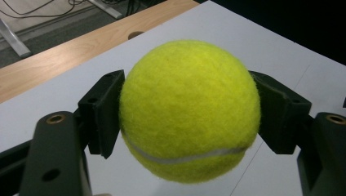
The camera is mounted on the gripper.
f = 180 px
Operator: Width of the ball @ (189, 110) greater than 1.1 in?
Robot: yes
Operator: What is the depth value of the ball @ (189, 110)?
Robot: 70 mm
